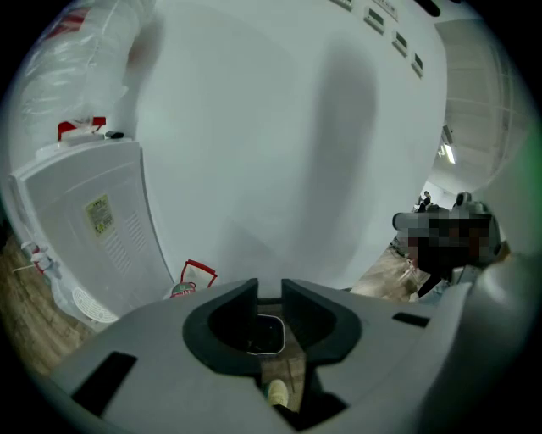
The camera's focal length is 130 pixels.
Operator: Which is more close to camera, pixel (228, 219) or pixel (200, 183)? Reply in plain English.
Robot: Out of pixel (228, 219) and pixel (200, 183), closest to the camera is pixel (200, 183).
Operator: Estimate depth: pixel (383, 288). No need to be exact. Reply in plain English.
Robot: From the lens, pixel (383, 288) is about 105 centimeters away.
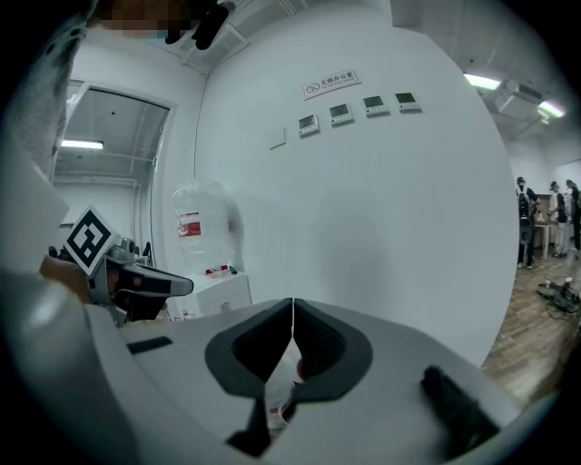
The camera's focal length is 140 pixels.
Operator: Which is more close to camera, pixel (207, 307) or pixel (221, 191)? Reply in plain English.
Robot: Out of pixel (207, 307) and pixel (221, 191), closest to the camera is pixel (207, 307).
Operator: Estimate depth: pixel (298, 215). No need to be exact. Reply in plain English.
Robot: From the lens, pixel (298, 215) is about 54 centimeters away.
